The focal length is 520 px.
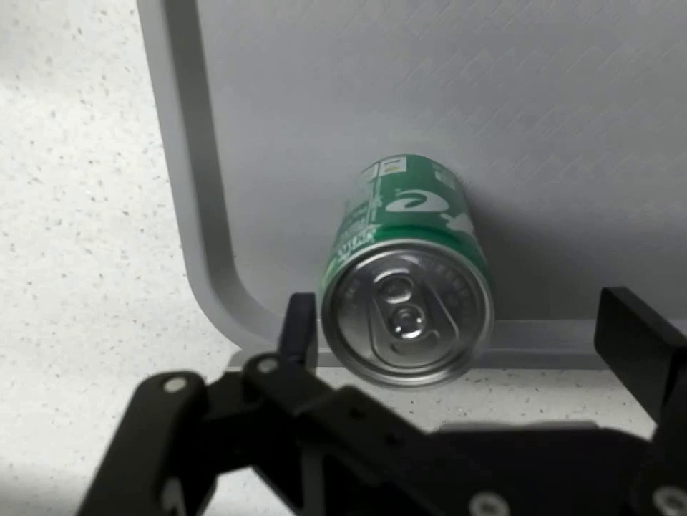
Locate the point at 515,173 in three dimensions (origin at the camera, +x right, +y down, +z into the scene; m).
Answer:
(0.081, -0.040, 0.243)

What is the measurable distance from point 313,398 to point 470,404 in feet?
0.742

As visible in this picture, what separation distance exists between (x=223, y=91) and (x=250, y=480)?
24.3 cm

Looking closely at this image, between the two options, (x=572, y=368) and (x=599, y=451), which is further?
(x=572, y=368)

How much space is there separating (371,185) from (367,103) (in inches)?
1.99

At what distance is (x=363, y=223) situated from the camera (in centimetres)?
17.1

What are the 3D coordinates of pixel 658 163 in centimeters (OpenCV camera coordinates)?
(14.4, -4.3, 23.5)

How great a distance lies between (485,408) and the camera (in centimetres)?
30.2

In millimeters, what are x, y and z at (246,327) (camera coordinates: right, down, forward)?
(-51, 37, 280)

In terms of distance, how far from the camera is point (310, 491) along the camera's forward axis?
10.0 cm

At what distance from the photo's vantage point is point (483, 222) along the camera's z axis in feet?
0.835

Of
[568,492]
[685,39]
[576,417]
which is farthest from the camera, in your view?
[576,417]

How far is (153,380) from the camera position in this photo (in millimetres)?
109

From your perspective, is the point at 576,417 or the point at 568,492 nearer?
the point at 568,492

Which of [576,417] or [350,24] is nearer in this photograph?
[350,24]

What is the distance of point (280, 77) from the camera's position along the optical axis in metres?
0.237

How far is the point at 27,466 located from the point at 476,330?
1.102 ft

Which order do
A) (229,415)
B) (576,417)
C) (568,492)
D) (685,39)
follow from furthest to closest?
(576,417) → (685,39) → (229,415) → (568,492)

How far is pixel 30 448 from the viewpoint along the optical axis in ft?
1.140

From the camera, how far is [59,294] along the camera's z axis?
11.74 inches

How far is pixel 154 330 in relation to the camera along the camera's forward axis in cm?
30.2

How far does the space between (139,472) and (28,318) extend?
269 mm

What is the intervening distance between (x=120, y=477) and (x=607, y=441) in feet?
0.265
